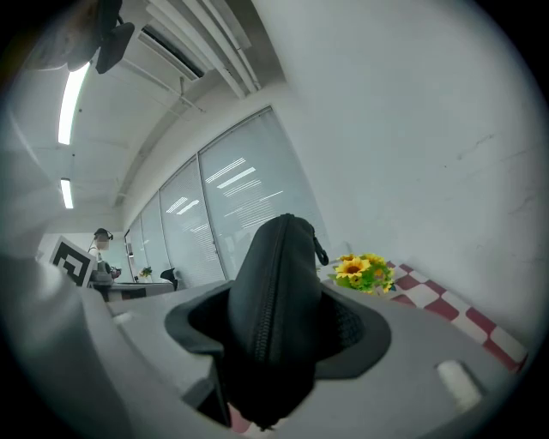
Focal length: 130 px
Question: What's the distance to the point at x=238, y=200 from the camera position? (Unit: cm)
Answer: 121.7 cm

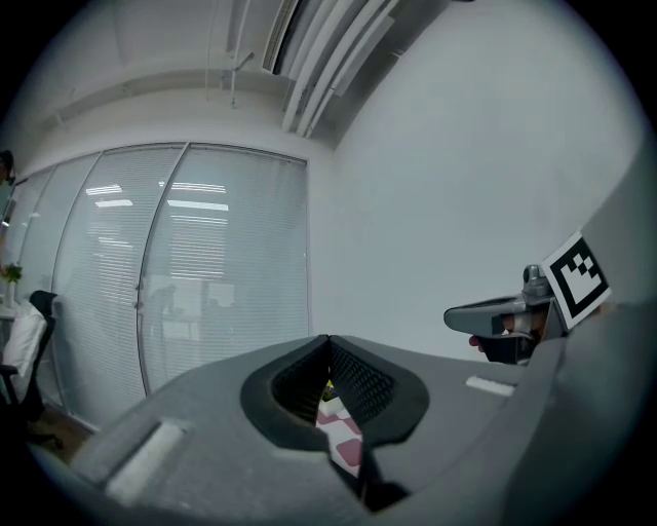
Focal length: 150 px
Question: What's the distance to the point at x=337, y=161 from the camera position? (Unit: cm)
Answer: 136.8 cm

